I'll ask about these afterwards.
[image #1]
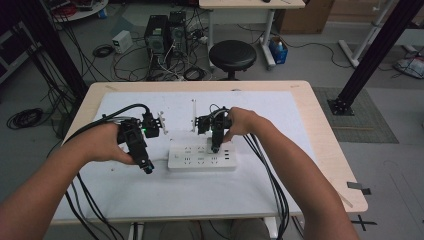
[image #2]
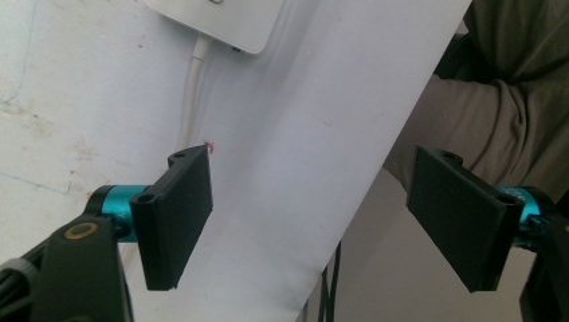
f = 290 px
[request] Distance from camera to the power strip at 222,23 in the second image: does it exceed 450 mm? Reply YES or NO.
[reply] NO
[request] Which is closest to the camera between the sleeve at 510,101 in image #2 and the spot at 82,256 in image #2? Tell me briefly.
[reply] The spot at 82,256 in image #2.
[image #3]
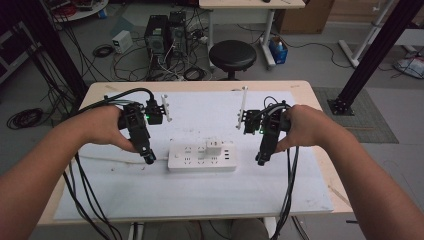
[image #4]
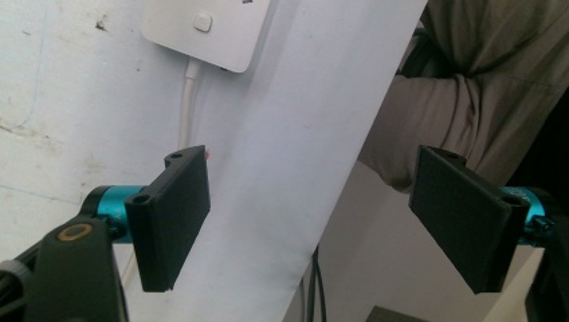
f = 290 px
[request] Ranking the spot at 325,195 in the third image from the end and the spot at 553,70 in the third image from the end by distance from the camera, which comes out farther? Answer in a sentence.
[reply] That would be the spot at 553,70 in the third image from the end.
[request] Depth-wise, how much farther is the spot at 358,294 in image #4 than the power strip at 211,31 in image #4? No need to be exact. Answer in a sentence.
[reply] It's 910 mm deeper.
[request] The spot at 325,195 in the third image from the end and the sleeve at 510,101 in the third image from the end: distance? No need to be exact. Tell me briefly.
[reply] Somewhere around 313 mm.
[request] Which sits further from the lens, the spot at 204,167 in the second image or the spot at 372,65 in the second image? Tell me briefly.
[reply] Farther: the spot at 372,65 in the second image
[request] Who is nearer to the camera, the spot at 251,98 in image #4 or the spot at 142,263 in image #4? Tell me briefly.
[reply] Looks like the spot at 142,263 in image #4.
